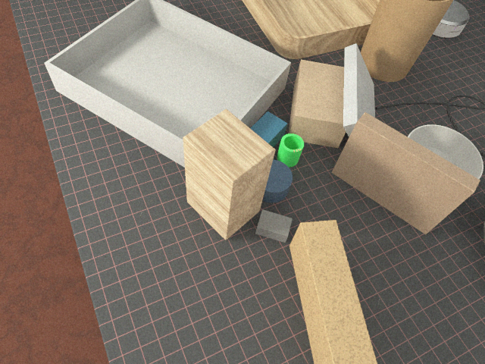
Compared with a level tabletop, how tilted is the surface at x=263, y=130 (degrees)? 0
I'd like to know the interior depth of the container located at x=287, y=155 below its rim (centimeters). 3.2
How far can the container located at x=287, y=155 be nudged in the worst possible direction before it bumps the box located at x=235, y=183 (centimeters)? 7.6
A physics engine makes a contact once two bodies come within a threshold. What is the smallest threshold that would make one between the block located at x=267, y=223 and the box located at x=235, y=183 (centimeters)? 0.6
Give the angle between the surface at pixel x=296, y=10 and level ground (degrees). 0
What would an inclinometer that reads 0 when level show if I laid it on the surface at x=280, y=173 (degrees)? 0
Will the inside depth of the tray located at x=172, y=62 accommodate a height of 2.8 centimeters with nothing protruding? Yes.
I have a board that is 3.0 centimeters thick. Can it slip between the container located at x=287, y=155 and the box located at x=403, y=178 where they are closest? Yes.
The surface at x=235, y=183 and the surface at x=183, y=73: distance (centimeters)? 31.6
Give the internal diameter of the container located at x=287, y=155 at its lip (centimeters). 2.4
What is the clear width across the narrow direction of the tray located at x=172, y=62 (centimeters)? 20.9
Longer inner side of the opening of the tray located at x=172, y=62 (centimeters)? 26.7
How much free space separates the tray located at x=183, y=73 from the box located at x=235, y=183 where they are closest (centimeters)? 0.7
